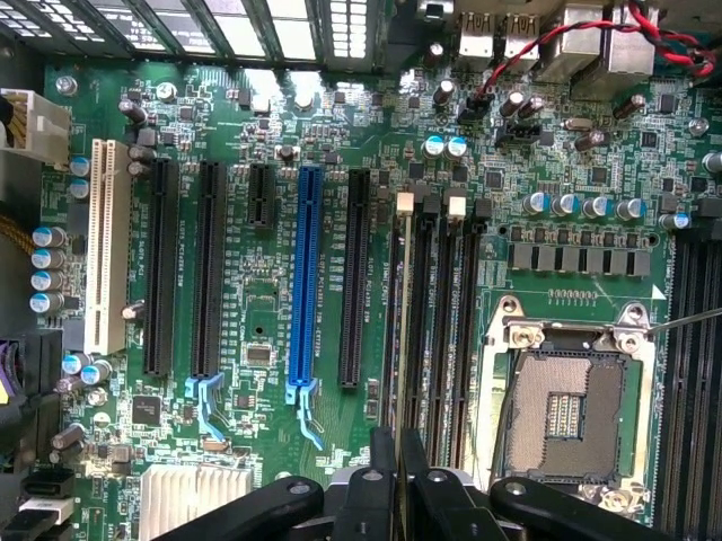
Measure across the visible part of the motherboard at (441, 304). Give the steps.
True span ≈ 26.8 cm
Endpoints: (42, 299), (669, 308)
Span in pixels = √((669 - 42)² + (308 - 299)²) = 627 px
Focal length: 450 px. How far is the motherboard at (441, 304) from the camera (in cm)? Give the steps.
Distance from the camera = focal length × true span / span in pixels = 450 × 26.8 / 627 = 19.2 cm
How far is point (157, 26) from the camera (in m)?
0.161
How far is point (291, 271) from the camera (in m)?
0.192
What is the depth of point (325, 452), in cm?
19.4
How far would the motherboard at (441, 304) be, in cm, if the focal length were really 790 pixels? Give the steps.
Distance from the camera = focal length × true span / span in pixels = 790 × 26.8 / 627 = 33.8 cm
